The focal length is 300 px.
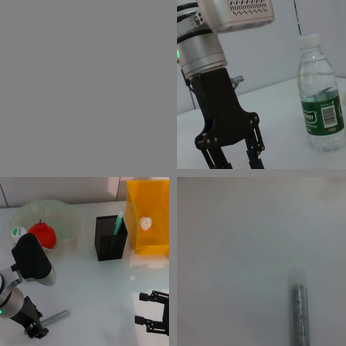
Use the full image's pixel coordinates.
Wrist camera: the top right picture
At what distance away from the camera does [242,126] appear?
1.187ft

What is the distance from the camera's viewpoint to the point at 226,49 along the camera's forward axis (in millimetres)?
913

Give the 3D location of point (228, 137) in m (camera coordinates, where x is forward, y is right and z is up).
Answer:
(0.350, -0.038, -0.061)

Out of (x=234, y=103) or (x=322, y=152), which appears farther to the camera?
(x=322, y=152)

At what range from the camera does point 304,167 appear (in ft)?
1.383

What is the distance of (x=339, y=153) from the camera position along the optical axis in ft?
1.439

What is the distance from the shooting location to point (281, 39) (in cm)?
98.1

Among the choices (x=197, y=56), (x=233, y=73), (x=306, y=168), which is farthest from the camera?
(x=233, y=73)

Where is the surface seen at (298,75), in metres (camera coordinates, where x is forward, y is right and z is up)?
(0.458, 0.057, 0.014)

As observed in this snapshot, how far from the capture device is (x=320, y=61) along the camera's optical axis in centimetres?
43.3

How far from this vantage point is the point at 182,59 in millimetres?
353

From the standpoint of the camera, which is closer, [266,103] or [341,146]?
[341,146]

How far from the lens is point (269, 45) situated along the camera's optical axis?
968 mm

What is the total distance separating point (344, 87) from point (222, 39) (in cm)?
38.6

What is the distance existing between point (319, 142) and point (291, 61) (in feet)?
1.919

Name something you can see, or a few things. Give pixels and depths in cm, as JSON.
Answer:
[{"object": "bottle", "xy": [321, 100], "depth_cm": 43.1}]

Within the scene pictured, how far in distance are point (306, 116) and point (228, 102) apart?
0.149 metres

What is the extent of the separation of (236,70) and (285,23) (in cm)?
23.0
